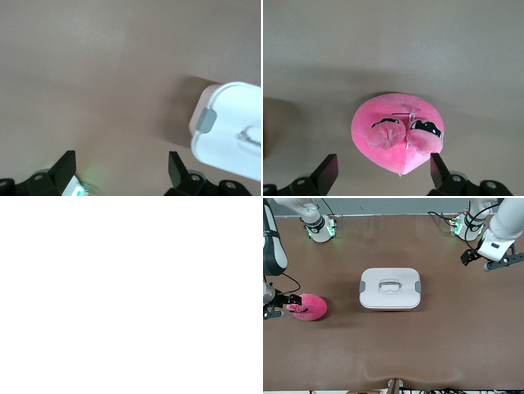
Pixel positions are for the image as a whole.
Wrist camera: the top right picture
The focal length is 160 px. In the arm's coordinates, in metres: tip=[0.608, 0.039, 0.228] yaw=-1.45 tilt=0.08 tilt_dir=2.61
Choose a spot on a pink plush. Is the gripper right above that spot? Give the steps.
Pink plush: at (399, 133)
Where the gripper would land: (387, 141)
Offset right in the image ≈ 0.016 m
Offset up in the image ≈ 0.007 m
Image right, in the arm's axes = (cos(yaw), sin(yaw)) = (cos(-1.45), sin(-1.45)) = (0.121, -0.993)
Image up, in the arm's axes = (-sin(yaw), cos(yaw)) = (0.993, 0.121)
Move = offset right × image right + offset up × image up = 0.016 × (0.121, -0.993) + 0.007 × (0.993, 0.121) = (0.009, -0.015) m
Target = tip + move = (0.608, 0.039) + (0.009, -0.015) = (0.617, 0.024) m
Distance to move = √(0.009² + (-0.015)²) = 0.017 m
Lined up (within 0.02 m)? 0.017 < 0.02, so yes
